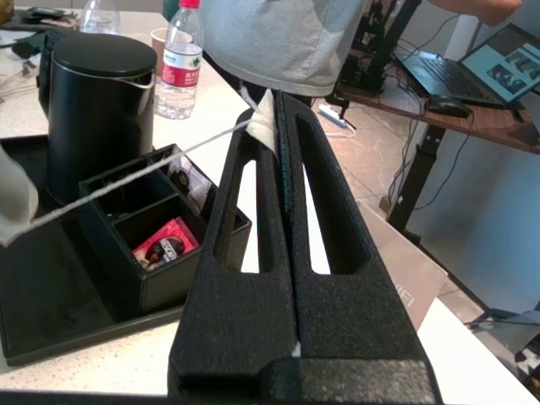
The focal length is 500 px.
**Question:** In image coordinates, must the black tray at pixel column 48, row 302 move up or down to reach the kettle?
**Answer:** Up.

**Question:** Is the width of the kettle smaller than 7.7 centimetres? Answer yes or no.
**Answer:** No.

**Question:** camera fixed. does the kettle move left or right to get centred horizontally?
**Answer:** Right.

